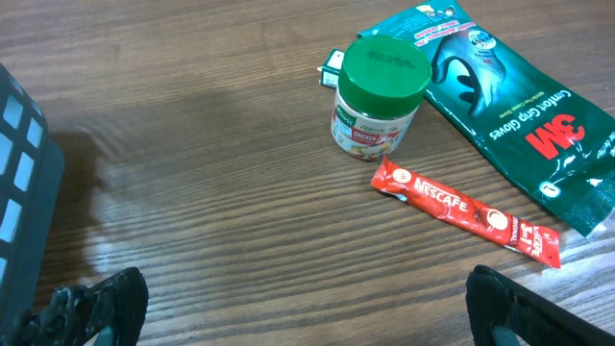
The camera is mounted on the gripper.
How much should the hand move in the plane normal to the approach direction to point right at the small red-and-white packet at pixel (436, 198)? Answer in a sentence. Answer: Shift 4.1 inches right and 2.2 inches down.
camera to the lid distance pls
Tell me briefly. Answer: 8.8 inches, roughly.
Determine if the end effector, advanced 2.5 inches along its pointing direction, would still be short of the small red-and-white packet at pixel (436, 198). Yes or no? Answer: yes
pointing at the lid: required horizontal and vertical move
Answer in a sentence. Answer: Shift it 2.2 inches right and 1.5 inches up.
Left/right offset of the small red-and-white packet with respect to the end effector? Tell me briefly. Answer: Something like 4.1 inches right.
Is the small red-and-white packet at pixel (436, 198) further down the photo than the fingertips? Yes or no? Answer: No.
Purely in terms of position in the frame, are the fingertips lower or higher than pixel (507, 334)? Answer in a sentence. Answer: The fingertips are higher in the frame.
